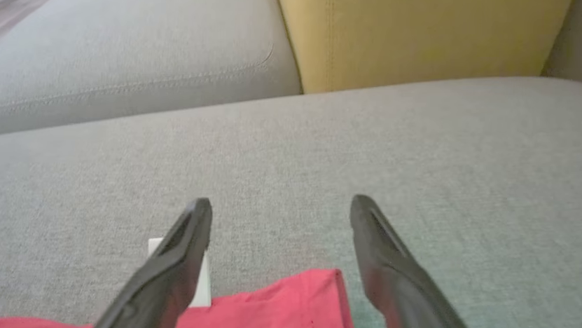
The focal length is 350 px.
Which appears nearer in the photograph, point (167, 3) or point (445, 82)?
point (445, 82)

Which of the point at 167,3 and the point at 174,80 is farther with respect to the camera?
the point at 167,3

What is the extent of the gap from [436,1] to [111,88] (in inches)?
15.95

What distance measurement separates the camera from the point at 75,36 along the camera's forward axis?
1.724 feet

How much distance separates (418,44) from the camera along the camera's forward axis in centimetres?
39.8

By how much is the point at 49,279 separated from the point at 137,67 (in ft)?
1.181

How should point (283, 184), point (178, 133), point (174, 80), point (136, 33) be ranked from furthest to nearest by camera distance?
1. point (136, 33)
2. point (174, 80)
3. point (178, 133)
4. point (283, 184)

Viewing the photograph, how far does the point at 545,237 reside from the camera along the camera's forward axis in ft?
0.586

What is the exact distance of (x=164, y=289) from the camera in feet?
0.249

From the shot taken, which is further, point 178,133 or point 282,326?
point 178,133

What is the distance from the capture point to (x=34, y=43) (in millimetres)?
528

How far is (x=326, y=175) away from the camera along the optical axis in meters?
0.223

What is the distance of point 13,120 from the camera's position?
45.0cm

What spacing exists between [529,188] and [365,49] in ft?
0.826

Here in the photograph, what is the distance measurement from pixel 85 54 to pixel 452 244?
52.6cm

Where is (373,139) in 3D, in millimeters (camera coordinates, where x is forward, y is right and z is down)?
(255, 60, -18)

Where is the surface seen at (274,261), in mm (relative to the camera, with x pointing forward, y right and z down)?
(173, -8, 49)

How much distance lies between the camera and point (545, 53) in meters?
0.441

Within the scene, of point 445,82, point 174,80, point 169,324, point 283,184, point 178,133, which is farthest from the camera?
point 174,80

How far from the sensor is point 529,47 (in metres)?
0.424

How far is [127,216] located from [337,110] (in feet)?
0.600

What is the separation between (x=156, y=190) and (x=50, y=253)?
0.068m

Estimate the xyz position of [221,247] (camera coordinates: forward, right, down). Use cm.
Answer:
(18.1, -3.7, 4.4)
